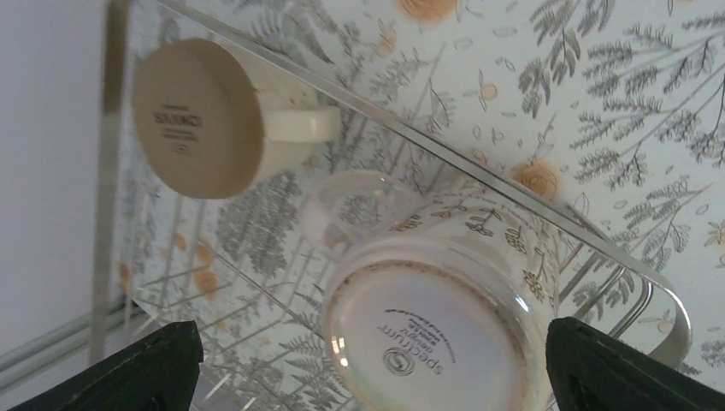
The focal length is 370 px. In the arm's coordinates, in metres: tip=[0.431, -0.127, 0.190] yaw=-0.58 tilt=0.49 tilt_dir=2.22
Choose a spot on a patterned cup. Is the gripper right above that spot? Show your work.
Patterned cup: at (435, 318)
Spot straight below the gripper: (415, 283)
Offset right in the image ≈ 0.007 m
Offset up in the image ≈ -0.012 m
Image right, in the arm's axes = (cos(yaw), sin(yaw)) = (cos(-0.58), sin(-0.58)) = (0.836, -0.548)
Image up, in the arm's axes = (-sin(yaw), cos(yaw)) = (0.548, 0.836)
Move = offset right × image right + offset up × image up = 0.007 × (0.836, -0.548) + (-0.012) × (0.548, 0.836) = (-0.001, -0.014) m
Goal = tip + move = (0.431, -0.127) + (-0.001, -0.014) = (0.430, -0.141) m
Distance to move = √((-0.001)² + (-0.014)²) = 0.014 m
Lined up (within 0.02 m)? 0.014 < 0.02, so yes
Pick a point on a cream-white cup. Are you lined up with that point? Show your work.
Cream-white cup: at (201, 116)
Spot straight below the gripper: (415, 283)
Offset right in the image ≈ -0.136 m
Offset up in the image ≈ 0.052 m
Image right, in the arm's axes = (cos(yaw), sin(yaw)) = (cos(-0.58), sin(-0.58)) = (0.836, -0.548)
Image up, in the arm's axes = (-sin(yaw), cos(yaw)) = (0.548, 0.836)
Move = offset right × image right + offset up × image up = -0.136 × (0.836, -0.548) + 0.052 × (0.548, 0.836) = (-0.085, 0.118) m
Goal = tip + move = (0.431, -0.127) + (-0.085, 0.118) = (0.346, -0.009) m
Distance to move = √((-0.085)² + 0.118²) = 0.145 m
Lined up (within 0.02 m)? 0.145 ≥ 0.02, so no
